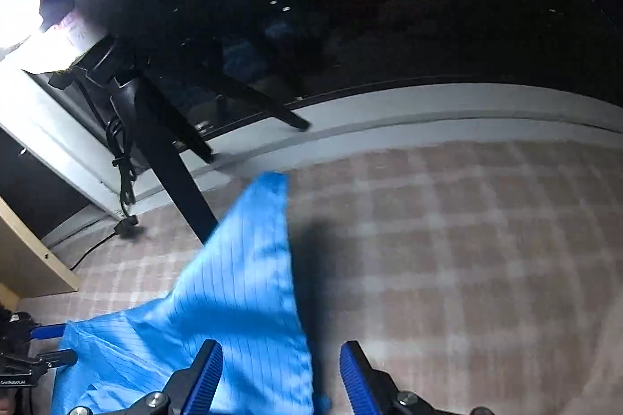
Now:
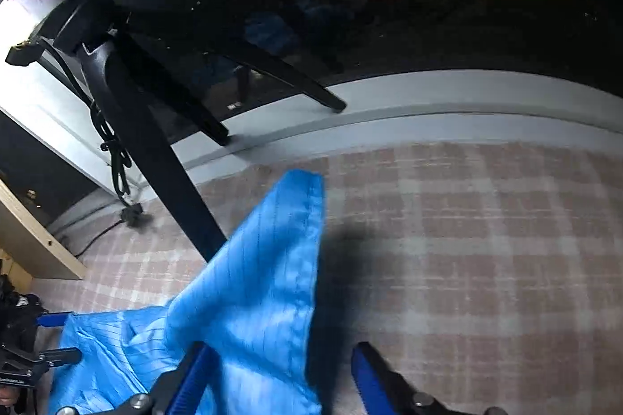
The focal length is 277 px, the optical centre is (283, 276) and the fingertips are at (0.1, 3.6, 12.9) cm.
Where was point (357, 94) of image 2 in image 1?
[318, 115]
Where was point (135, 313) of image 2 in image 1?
[137, 309]
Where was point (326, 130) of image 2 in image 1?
[294, 147]
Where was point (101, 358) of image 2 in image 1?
[105, 353]
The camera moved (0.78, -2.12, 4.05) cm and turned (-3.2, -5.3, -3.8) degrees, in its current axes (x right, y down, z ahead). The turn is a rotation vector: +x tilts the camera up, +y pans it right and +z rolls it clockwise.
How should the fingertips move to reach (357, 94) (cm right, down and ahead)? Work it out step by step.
Same point in image 1: (318, 115)
Lens distortion: too large to triangulate
Depth by eye ≈ 18.3 cm
Right of the camera ≈ 6.0 cm
Down from the camera ≈ -14.7 cm
From the fingertips = (right, down, depth) - fingertips = (6.0, -14.7, 18.3) - (0.1, 3.6, 12.9) = (5.9, -18.3, 5.4) cm
Would closing now pinch that exact spot? no
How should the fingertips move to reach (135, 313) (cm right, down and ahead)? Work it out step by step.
Same point in image 1: (137, 309)
Lens distortion: large, but it mostly cancels out here
With the camera's turn undone = (137, 309) rotated by (3.2, 5.3, 3.8) degrees = (168, 284)
Disparity in x = 168 - 135 = 33 px
Pixels from centre = 168 - 283 = -115 px
Depth = (focal length · move right - pixels from centre · move ahead) / disparity = (277 · 0.78 - (-115) · 4.05) / 33 = (216.06 - (-465.75)) / 33 = 681.81 / 33 = 20.7 cm
Right of the camera ≈ -12.4 cm
Down from the camera ≈ 3.1 cm
From the fingertips = (right, down, depth) - fingertips = (-12.4, 3.1, 20.7) - (0.1, 3.6, 12.9) = (-12.5, -0.5, 7.8) cm
Would closing now pinch that exact spot? no
